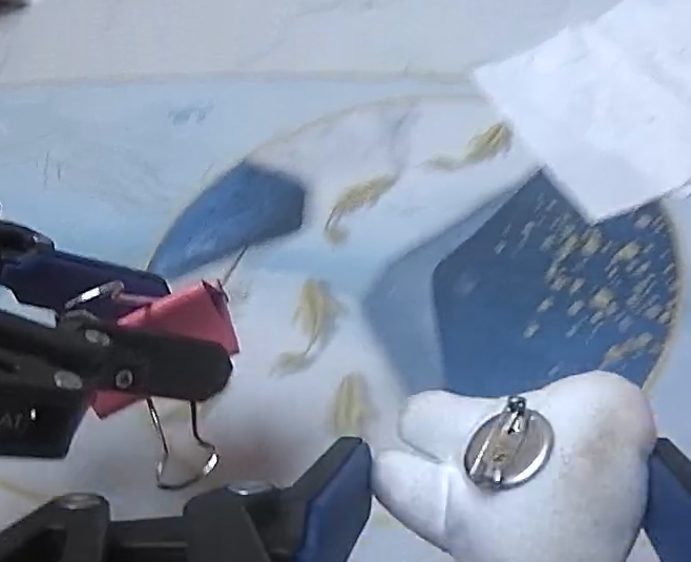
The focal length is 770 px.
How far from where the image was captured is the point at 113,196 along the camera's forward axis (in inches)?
16.79

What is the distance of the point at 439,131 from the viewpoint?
39.8 centimetres

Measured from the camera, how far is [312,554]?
100 mm

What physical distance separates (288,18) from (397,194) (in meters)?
0.23

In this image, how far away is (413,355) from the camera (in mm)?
302

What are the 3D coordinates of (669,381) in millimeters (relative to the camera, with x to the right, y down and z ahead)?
(116, 37, 264)

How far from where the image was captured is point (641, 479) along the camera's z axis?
0.12m

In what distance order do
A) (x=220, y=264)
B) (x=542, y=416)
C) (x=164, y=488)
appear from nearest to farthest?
1. (x=542, y=416)
2. (x=164, y=488)
3. (x=220, y=264)

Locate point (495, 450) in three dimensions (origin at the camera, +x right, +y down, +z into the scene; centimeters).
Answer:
(2.5, 2.9, 12.9)

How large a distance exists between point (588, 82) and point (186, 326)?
0.28 metres

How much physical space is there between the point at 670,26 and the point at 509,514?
1.280ft

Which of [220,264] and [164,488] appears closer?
[164,488]

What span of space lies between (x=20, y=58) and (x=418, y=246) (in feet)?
1.47

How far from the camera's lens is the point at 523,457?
12.5 cm

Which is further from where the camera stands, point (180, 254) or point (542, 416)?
point (180, 254)

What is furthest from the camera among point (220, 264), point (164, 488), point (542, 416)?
point (220, 264)

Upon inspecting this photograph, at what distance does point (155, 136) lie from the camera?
1.515 ft

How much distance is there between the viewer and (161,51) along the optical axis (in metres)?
0.55

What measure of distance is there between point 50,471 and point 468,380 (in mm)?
176

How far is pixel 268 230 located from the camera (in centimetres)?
37.4

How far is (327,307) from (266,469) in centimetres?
7.9

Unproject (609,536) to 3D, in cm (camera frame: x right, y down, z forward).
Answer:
(4.2, 4.2, 11.9)
